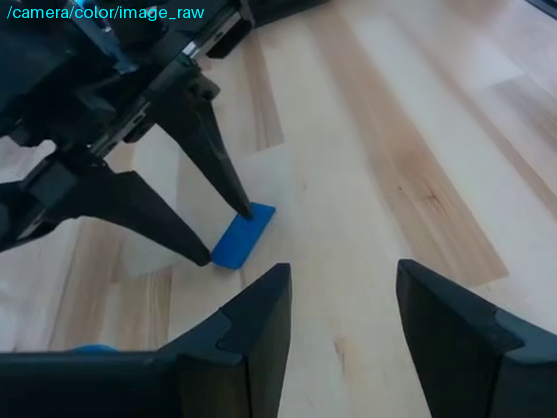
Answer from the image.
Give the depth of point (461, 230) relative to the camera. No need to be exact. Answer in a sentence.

It's roughly 190 mm from the lens.

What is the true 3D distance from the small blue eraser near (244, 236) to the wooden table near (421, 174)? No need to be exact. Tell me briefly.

About 115 mm apart.

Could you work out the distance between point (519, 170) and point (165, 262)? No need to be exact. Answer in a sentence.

The distance is about 219 mm.

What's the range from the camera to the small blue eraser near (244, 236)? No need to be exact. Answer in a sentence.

I'd say 234 mm.

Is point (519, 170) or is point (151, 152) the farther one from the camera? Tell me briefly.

Looks like point (151, 152).

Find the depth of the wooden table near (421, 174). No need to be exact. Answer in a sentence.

It's roughly 223 mm from the lens.

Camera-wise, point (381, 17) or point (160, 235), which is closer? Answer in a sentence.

It's point (160, 235).

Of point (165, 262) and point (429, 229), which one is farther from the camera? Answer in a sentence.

Point (165, 262) is further.

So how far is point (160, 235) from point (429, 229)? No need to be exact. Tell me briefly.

Looks like 145 mm.

